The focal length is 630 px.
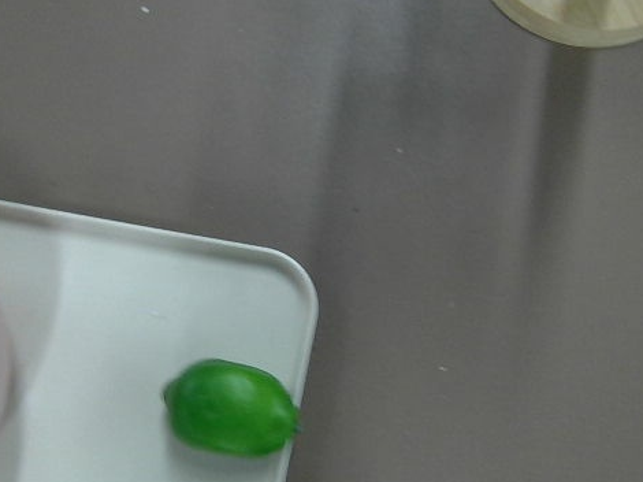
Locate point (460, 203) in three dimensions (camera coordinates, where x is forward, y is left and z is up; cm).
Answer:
(37.9, -8.2, 2.2)

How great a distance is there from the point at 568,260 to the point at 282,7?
0.755 ft

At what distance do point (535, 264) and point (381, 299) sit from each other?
92 millimetres

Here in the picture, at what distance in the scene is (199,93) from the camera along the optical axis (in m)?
0.390

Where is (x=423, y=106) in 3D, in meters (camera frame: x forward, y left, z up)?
(0.388, -0.061, 0.081)

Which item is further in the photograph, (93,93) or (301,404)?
(93,93)

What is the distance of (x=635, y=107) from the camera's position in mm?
388

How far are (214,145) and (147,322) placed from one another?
11.3 cm

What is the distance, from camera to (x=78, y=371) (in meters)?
0.361

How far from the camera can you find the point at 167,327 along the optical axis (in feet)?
1.199

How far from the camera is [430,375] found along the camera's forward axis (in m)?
0.362

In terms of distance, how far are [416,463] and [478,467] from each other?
3.4cm

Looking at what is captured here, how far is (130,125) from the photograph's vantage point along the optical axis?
0.387 meters

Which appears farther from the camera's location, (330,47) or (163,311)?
(330,47)

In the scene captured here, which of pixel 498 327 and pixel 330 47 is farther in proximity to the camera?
pixel 330 47

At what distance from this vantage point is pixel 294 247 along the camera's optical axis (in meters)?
0.375

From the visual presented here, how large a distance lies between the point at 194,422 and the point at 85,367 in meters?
0.092

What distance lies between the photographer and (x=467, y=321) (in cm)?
36.7

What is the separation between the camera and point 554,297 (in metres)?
0.370

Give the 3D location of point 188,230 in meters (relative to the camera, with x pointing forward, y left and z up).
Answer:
(0.376, 0.080, 0.006)

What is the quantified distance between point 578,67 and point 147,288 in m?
0.289
